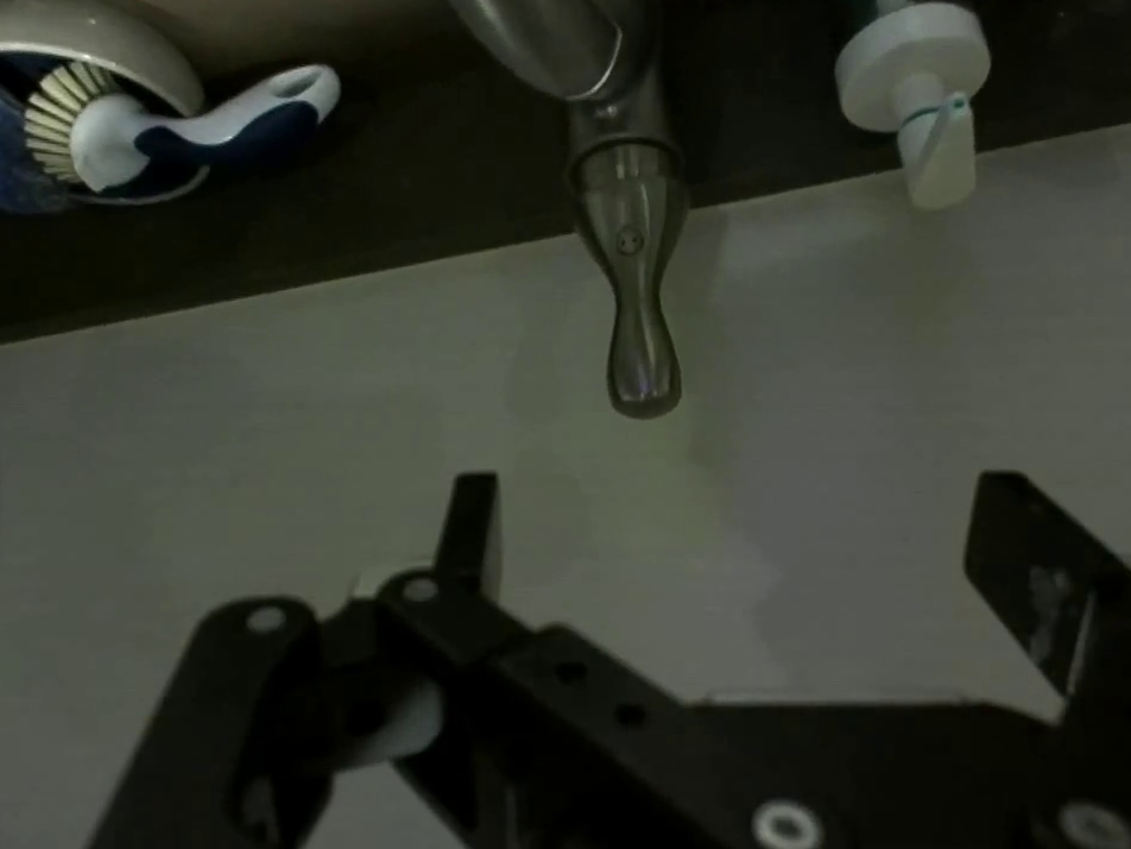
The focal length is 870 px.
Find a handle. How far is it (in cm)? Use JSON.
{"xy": [263, 125], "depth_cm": 44.8}
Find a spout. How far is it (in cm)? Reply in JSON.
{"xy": [632, 193], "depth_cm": 33.6}
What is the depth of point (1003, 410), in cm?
41.3
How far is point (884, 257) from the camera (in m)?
0.44
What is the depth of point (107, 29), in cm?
42.2
